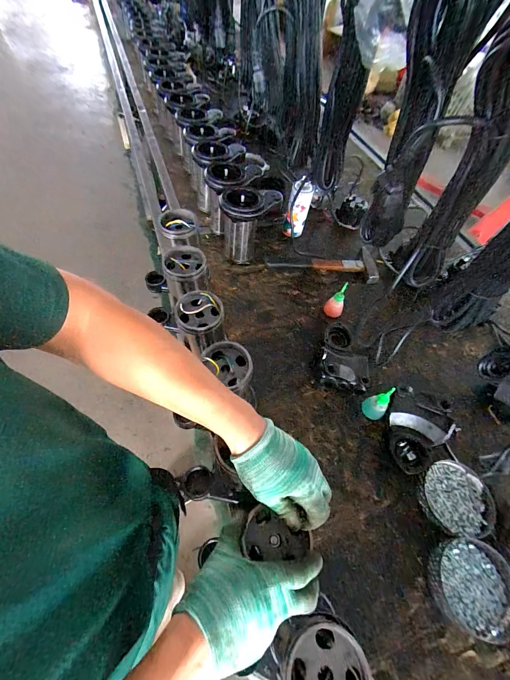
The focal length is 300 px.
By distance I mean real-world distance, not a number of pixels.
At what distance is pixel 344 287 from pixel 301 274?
0.164 m

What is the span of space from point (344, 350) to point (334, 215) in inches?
23.30

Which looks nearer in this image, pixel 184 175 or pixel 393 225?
pixel 393 225

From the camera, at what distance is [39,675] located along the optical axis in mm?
195

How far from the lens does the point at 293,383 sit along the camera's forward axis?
0.720 m

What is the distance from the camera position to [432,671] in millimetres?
465

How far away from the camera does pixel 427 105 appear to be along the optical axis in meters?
0.379

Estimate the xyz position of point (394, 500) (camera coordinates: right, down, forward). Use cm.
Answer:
(26.7, 30.8, 58.4)

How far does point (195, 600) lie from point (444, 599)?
0.451 m

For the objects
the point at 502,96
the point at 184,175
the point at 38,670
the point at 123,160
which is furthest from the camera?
the point at 123,160

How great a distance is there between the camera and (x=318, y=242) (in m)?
1.020

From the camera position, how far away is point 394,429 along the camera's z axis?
2.129 ft

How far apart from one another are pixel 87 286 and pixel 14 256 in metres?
0.069

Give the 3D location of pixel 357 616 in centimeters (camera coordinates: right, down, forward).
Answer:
(16.6, 44.8, 49.3)

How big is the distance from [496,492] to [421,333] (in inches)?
15.39

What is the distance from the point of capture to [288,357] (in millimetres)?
754

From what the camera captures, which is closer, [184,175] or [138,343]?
[138,343]

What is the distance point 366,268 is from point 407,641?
2.630 ft

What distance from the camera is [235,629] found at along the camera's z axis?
0.945 feet

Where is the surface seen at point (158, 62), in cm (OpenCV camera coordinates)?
(-40.5, -116.7, 128.0)

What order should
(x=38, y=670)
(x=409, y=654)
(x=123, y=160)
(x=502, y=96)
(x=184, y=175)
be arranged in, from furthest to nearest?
(x=123, y=160), (x=184, y=175), (x=409, y=654), (x=502, y=96), (x=38, y=670)

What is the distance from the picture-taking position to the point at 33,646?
0.192 m

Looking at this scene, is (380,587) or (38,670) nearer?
(38,670)
